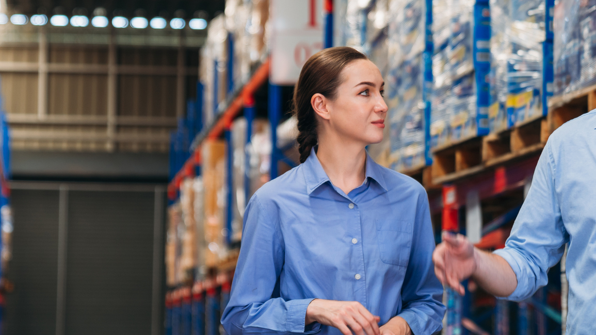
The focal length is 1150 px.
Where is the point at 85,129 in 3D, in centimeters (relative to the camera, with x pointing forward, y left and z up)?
(2363, 438, 79)

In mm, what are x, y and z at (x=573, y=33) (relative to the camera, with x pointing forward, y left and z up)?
(4344, -1035, 506)

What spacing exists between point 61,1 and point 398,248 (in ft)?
69.2

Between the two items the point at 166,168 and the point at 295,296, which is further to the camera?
the point at 166,168

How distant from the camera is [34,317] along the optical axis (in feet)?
73.9

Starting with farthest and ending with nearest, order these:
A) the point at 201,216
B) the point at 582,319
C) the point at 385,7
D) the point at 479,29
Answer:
the point at 201,216, the point at 385,7, the point at 479,29, the point at 582,319

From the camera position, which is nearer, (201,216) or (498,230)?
(498,230)

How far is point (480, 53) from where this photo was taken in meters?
5.28

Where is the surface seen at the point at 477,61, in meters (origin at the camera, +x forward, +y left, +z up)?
(5.27, -0.82, 0.48)

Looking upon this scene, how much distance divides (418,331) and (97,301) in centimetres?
2040

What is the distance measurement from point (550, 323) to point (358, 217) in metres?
10.1

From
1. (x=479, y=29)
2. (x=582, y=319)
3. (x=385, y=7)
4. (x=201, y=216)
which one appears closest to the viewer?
(x=582, y=319)

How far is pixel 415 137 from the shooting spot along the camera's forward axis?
614 centimetres

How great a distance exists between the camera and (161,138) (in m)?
23.7

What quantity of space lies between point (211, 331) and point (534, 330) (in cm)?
672

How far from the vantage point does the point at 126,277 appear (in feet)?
74.9

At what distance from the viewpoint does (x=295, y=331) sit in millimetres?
2692

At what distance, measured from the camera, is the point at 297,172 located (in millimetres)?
2945

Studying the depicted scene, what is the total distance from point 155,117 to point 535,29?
19391mm

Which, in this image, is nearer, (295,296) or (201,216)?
(295,296)

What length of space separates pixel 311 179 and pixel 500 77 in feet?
7.75

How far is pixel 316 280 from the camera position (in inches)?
111

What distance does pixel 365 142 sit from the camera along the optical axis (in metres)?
2.89
